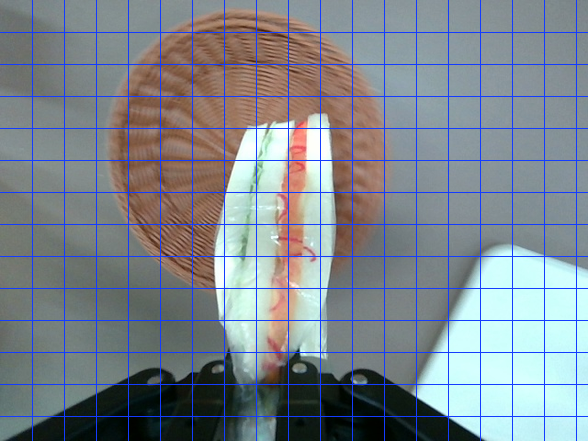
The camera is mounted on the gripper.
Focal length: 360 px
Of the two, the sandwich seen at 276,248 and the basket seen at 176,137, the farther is the basket.
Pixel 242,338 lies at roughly 12.9 cm from the camera.
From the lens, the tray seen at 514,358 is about 44.7 cm away.
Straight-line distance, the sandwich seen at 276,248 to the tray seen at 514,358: 44.3 cm.
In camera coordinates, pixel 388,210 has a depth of 41.7 cm.
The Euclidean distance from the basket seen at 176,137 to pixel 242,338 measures 33.5 cm.
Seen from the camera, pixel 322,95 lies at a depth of 37.9 cm.
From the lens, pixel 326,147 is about 17.8 cm away.
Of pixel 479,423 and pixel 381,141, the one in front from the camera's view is pixel 381,141.
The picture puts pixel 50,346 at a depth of 51.3 cm.
